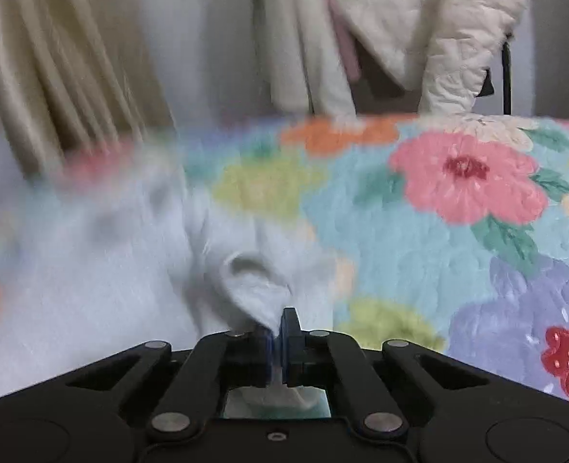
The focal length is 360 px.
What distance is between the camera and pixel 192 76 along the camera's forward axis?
1.140 m

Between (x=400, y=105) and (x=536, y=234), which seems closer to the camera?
(x=536, y=234)

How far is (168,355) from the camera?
0.086m

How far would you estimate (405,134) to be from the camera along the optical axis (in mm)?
378

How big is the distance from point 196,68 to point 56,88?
1.734 feet

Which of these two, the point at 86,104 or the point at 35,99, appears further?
the point at 86,104

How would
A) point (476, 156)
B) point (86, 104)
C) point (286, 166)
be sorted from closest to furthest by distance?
point (476, 156) < point (286, 166) < point (86, 104)

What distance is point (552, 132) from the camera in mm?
321

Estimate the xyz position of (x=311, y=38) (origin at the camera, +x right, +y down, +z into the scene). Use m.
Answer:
(0.053, -0.359, 0.607)

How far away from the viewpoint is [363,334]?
19.6 centimetres

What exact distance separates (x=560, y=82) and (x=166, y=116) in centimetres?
125.1

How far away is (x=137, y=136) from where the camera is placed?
94.2 cm

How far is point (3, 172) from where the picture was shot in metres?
0.795

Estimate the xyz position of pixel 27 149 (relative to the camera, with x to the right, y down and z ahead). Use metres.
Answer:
(-0.626, -0.203, 0.703)

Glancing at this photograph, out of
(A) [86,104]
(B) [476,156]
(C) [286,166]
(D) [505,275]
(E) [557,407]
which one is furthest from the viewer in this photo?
(A) [86,104]

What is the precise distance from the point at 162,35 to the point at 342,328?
4.022ft

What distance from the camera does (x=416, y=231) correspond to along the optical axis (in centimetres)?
25.2

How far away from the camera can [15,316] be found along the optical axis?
0.297 metres

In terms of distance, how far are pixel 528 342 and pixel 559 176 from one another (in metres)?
0.194

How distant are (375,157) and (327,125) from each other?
0.123 metres

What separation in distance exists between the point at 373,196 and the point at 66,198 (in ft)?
1.535

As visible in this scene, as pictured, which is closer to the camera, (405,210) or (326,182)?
(405,210)

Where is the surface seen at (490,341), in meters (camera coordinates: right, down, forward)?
(0.113, 0.059, 0.168)
